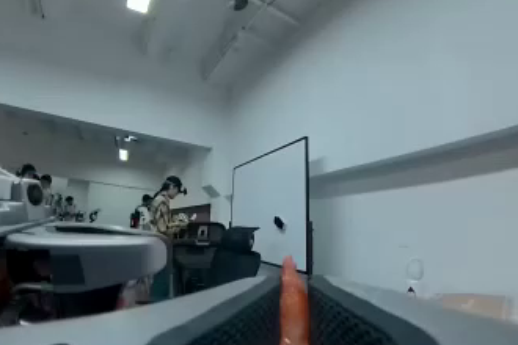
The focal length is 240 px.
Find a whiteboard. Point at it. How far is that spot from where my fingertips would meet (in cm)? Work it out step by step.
Where the fingertips would meet: at (280, 273), depth ≈ 10.7 cm
Whiteboard: at (272, 182), depth ≈ 190.4 cm
Ahead = object depth - fingertip depth = 190.4 - 10.7 = 179.7 cm
Right of the fingertips ≈ -17.4 cm
Down from the fingertips ≈ 11.4 cm
Straight-line distance = √(ahead² + right² + down²) = √(179.7² + (-17.4)² + 11.4²) = 180.9 cm
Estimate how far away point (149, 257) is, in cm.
13.6
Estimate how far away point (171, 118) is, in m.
3.076
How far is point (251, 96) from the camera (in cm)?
291.4
